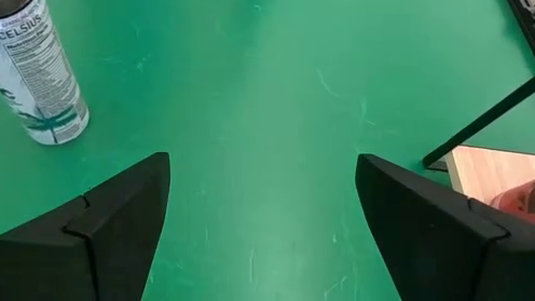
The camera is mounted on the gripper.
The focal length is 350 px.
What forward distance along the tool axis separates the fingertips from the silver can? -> 13.1 centimeters along the approach axis.
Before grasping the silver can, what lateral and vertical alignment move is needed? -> Move 15.3 centimeters left and 1.0 centimeters up to align with the silver can.
